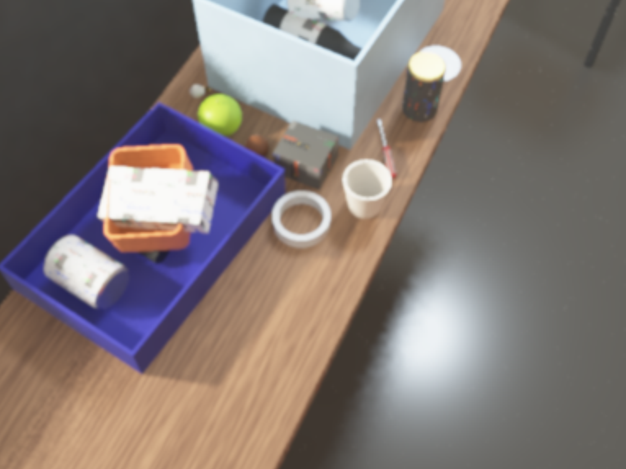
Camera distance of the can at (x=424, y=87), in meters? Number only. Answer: 1.35
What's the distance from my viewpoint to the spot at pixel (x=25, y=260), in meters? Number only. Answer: 1.25
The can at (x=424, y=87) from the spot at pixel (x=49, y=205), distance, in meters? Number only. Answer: 0.87
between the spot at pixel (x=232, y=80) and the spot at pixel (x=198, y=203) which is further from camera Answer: spot at pixel (x=232, y=80)
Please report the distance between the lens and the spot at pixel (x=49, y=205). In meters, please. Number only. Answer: 1.74
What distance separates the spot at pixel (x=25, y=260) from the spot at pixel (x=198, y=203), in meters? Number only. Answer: 0.29
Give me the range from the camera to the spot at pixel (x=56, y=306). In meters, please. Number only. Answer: 1.18
